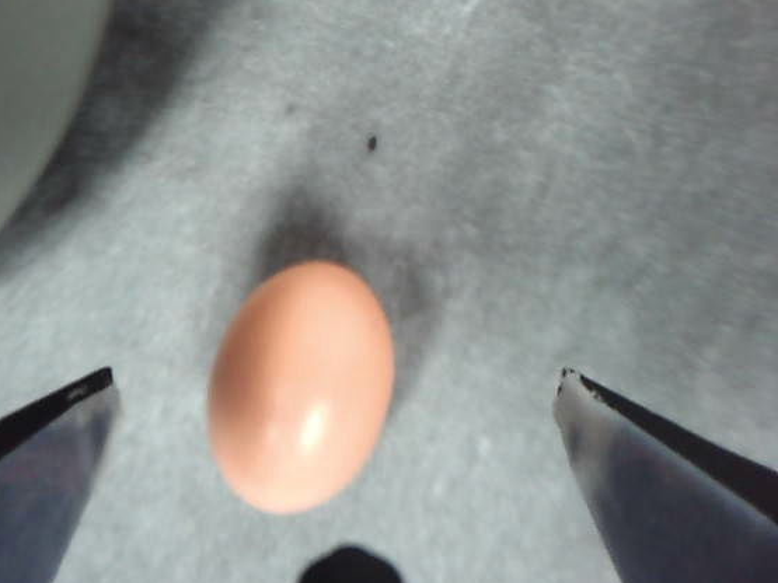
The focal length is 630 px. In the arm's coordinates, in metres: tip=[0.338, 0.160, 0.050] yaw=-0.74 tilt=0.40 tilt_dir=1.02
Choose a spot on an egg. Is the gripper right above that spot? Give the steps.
Egg: at (303, 383)
Where the gripper would land: (342, 380)
Gap right in the picture ≈ -0.008 m
Gap up in the picture ≈ 0.000 m
Picture right, in the arm's axes = (cos(yaw), sin(yaw)) = (cos(-0.74), sin(-0.74)) = (0.738, -0.674)
Picture up, in the arm's axes = (-sin(yaw), cos(yaw)) = (0.674, 0.738)
Move = gap right × picture right + gap up × picture up = -0.008 × (0.738, -0.674) + 0.000 × (0.674, 0.738) = (-0.006, 0.005) m
Goal = tip + move = (0.338, 0.160) + (-0.006, 0.005) = (0.332, 0.165) m
Distance to move = √((-0.006)² + 0.005²) = 0.008 m
Lined up (within 0.02 m)? 0.008 < 0.02, so yes
